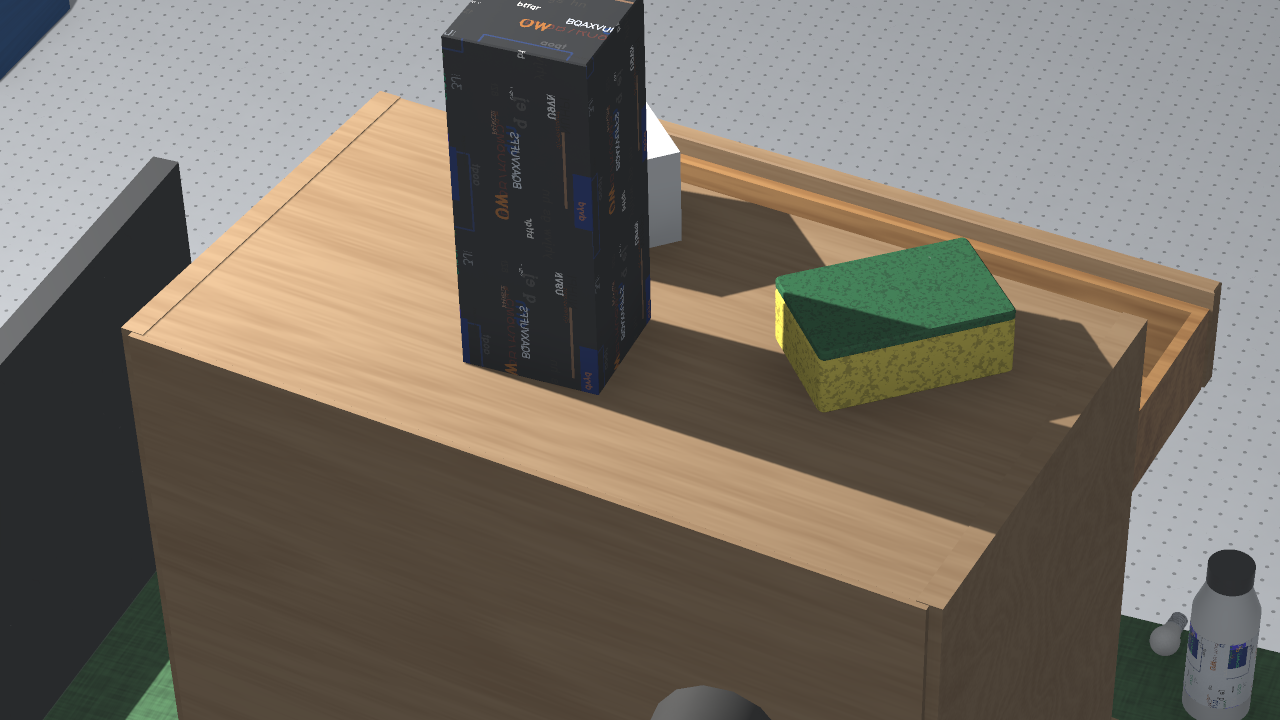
[request] Check whether the distance from the camera to the box at <549, 185> exceeds 3 m. Write 1 for yes and 0 for no.
[reply] 0
[request] Check whether the distance from the camera to the point at <334, 149> exceeds 1 m. Write 1 for yes and 0 for no.
[reply] 1
[request] Check whether the distance from the camera to the point at <1190, 3> exceeds 1.9 m. Write 1 for yes and 0 for no.
[reply] 1
[request] Check whether the distance from the camera to the sponge at <894, 324> exceeds 2.4 m. Write 1 for yes and 0 for no.
[reply] 0
